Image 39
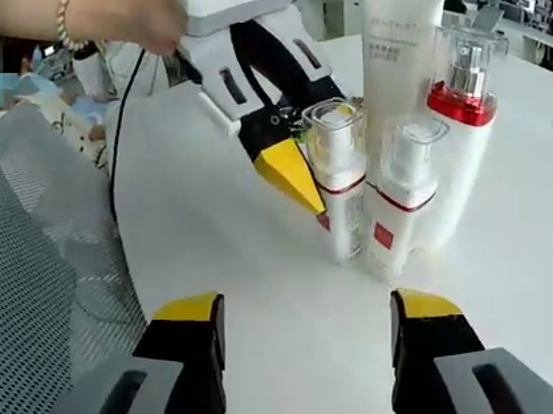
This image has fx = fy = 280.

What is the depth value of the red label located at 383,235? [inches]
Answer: 6.2
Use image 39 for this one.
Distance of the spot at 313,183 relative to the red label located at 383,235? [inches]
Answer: 2.1
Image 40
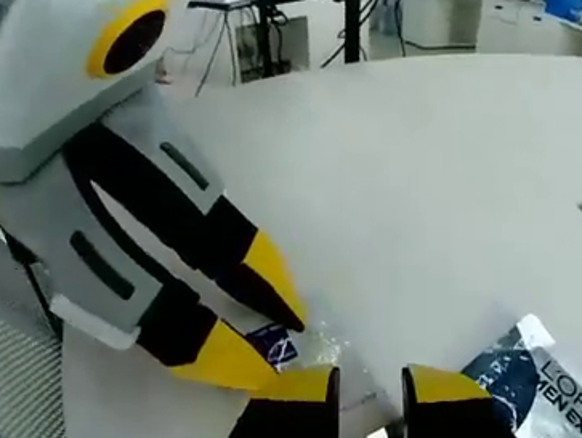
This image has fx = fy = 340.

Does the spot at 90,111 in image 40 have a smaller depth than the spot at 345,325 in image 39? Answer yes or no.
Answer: yes
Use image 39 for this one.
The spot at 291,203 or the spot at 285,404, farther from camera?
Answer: spot at 291,203
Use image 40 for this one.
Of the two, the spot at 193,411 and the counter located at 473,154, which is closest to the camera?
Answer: spot at 193,411
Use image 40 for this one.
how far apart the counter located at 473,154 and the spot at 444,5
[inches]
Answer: 137.5
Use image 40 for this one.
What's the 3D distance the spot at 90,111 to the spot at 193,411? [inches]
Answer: 5.1
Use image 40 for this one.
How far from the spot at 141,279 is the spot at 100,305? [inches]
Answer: 0.7
